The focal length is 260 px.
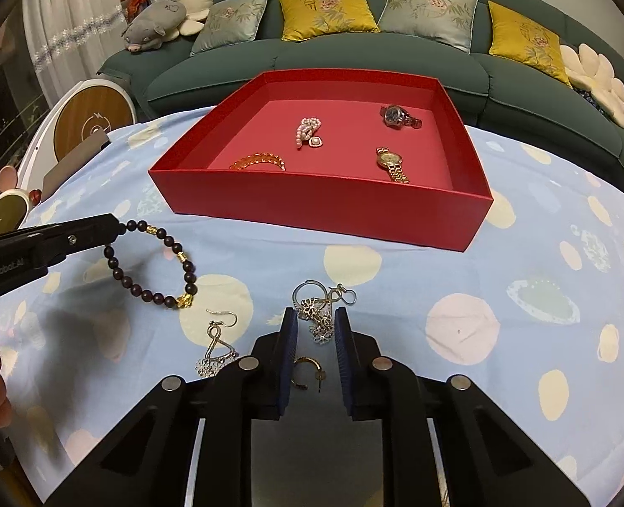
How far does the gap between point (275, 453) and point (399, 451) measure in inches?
3.38

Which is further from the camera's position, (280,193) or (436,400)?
(280,193)

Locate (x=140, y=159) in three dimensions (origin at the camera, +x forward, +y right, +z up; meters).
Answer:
(0.285, -0.241, 0.130)

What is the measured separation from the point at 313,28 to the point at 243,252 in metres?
1.113

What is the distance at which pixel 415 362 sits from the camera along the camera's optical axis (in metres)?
0.118

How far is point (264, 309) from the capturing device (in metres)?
0.146

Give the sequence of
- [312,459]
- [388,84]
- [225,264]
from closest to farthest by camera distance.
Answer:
[312,459] → [225,264] → [388,84]

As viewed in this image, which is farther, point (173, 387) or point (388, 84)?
point (388, 84)

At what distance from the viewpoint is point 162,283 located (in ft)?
0.539

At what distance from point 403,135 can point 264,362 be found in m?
0.255

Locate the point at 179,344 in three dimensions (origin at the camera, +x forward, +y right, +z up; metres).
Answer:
(0.137, -0.082, -0.056)

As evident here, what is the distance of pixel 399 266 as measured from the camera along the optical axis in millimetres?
152

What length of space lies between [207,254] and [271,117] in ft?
0.685

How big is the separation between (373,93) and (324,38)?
0.744 meters

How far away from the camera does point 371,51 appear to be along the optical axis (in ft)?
2.001

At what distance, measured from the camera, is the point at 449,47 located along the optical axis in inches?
24.65

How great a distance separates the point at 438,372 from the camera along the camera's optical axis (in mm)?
112

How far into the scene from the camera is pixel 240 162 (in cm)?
22.8

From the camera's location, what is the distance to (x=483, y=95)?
1.781 feet

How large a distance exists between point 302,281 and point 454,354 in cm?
9.9

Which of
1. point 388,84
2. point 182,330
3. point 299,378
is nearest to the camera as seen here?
point 299,378

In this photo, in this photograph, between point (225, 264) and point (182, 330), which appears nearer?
point (182, 330)

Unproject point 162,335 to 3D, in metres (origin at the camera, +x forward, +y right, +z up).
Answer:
(0.141, -0.097, -0.054)
